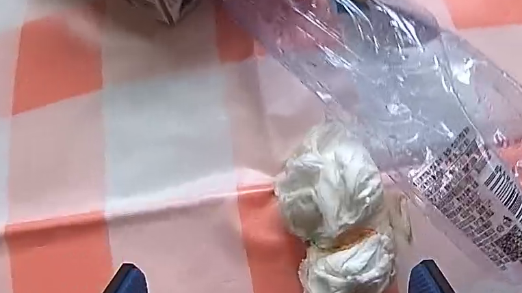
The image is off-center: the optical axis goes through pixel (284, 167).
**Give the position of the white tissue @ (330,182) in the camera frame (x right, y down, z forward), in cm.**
1.7, 0.7, 13.4

